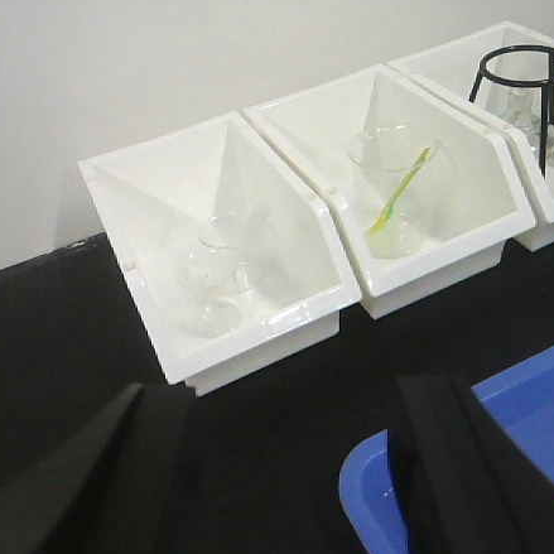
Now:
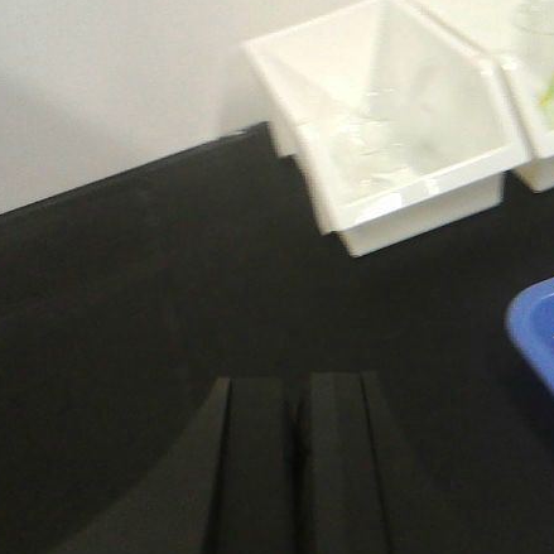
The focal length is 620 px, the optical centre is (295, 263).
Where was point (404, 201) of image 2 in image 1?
[242, 345]
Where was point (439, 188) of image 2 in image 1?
[277, 330]
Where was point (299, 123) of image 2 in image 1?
[128, 266]
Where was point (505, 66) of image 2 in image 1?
[335, 206]
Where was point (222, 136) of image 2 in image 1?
[60, 249]
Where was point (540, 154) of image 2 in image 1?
[371, 293]
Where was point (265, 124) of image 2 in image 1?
[107, 237]
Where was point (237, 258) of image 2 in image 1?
[66, 401]
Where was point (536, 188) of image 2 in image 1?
[374, 316]
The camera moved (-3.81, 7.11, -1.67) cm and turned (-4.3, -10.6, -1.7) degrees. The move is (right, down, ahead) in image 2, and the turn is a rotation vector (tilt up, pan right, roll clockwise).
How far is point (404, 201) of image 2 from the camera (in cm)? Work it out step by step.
Match in image 1: (242, 345)
Lens distortion: small
Corrected for the turn = (242, 345) rotated by (4.3, 10.6, 1.7) degrees = (355, 298)
Disparity in y = 298 - 201 = 97 px
Pixels from centre = 298 - 263 = 35 px
Depth = (focal length · move down - pixels from centre · move ahead) / disparity = (620 · 7.11 - 35 · (-1.67)) / 97 = (4408.2 - (-58.45)) / 97 = 4466.65 / 97 = 46.0 cm
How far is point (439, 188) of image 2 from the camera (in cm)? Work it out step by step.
Match in image 1: (277, 330)
Lens distortion: small
Corrected for the turn = (277, 330) rotated by (4.3, 10.6, 1.7) degrees = (391, 285)
Disparity in y = 285 - 188 = 97 px
Pixels from centre = 285 - 263 = 22 px
Depth = (focal length · move down - pixels from centre · move ahead) / disparity = (620 · 7.11 - 22 · (-1.67)) / 97 = (4408.2 - (-36.74)) / 97 = 4444.94 / 97 = 45.8 cm
